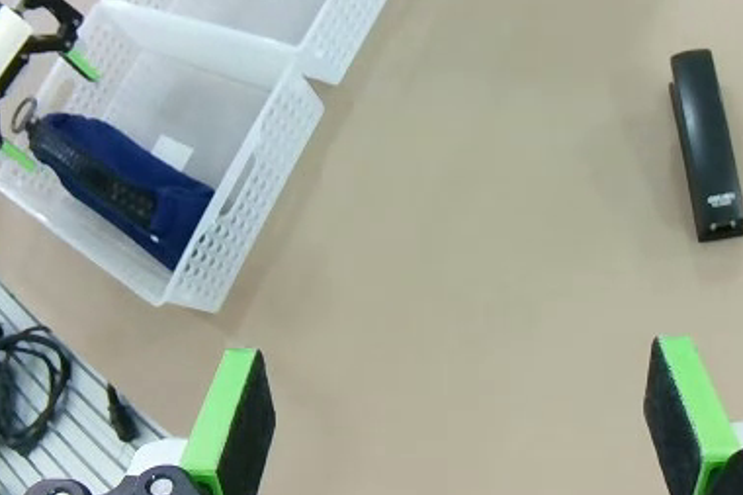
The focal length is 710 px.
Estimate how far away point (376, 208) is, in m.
0.532
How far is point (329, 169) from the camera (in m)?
0.560
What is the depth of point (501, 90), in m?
0.538
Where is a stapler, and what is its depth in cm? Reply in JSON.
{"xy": [706, 147], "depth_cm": 41.9}
